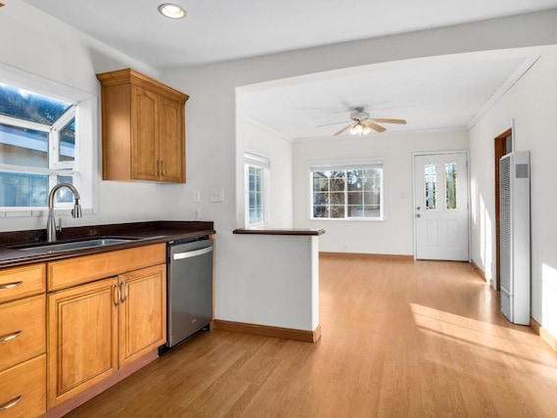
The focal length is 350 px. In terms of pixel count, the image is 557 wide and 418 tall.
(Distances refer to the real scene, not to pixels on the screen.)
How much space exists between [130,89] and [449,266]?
548cm

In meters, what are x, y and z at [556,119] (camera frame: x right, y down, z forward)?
(2.12, -0.68, 2.62)

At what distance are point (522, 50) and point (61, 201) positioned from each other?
355cm

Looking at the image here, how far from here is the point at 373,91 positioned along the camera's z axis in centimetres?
417

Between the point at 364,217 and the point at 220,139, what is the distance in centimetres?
444

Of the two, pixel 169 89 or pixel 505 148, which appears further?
pixel 505 148

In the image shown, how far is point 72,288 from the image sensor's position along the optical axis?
1.88 metres

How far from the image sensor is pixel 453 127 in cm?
618

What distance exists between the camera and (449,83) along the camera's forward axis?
3912mm

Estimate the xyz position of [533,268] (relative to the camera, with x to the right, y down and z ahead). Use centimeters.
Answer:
(232, 54, 313)

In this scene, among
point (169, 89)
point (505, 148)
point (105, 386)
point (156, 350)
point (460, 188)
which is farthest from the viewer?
point (460, 188)

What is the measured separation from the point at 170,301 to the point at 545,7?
10.8ft

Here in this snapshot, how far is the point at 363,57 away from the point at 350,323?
7.66 ft

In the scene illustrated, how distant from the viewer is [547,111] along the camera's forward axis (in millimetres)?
2786

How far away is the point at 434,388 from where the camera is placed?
2.13 metres

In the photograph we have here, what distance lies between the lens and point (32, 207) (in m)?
2.46

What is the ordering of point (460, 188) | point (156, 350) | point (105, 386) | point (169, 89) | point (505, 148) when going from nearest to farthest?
1. point (105, 386)
2. point (156, 350)
3. point (169, 89)
4. point (505, 148)
5. point (460, 188)

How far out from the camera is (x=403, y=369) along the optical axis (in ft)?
7.76

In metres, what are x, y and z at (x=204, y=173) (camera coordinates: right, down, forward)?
(-0.69, -0.33, 3.26)

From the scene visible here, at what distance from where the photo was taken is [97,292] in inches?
79.9

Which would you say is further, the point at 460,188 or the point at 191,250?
the point at 460,188

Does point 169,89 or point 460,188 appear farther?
point 460,188

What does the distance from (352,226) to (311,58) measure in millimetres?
4507
